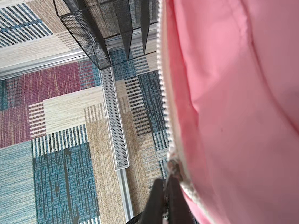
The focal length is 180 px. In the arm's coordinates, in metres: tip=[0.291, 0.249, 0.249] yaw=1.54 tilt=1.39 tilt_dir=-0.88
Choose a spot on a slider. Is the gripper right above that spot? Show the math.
Slider: pixel (173, 166)
Spot straight below the gripper: (189, 182)
Error right in the picture ≈ -0.009 m
Error up in the picture ≈ 0.002 m
Picture right, in the arm's axes = (cos(yaw), sin(yaw)) = (cos(1.54), sin(1.54)) = (0.031, 1.000)
Picture up, in the arm's axes = (-sin(yaw), cos(yaw)) = (-1.000, 0.031)
Move = error right × picture right + error up × picture up = -0.009 × (0.031, 1.000) + 0.002 × (-1.000, 0.031) = (-0.002, -0.009) m
Target = tip + move = (0.291, 0.249) + (-0.002, -0.009) = (0.289, 0.240) m
Distance to move = √((-0.002)² + (-0.009)²) = 0.009 m
Lined up (within 0.02 m)? 0.009 < 0.02, so yes
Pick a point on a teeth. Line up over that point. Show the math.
Teeth: pixel (162, 67)
Spot straight below the gripper: (189, 182)
Error right in the picture ≈ -0.061 m
Error up in the picture ≈ 0.008 m
Picture right, in the arm's axes = (cos(yaw), sin(yaw)) = (cos(1.54), sin(1.54)) = (0.031, 1.000)
Picture up, in the arm's axes = (-sin(yaw), cos(yaw)) = (-1.000, 0.031)
Move = error right × picture right + error up × picture up = -0.061 × (0.031, 1.000) + 0.008 × (-1.000, 0.031) = (-0.010, -0.061) m
Target = tip + move = (0.291, 0.249) + (-0.010, -0.061) = (0.281, 0.188) m
Distance to move = √((-0.010)² + (-0.061)²) = 0.062 m
Lined up before the move (within 0.02 m)? 0.062 ≥ 0.02, so no
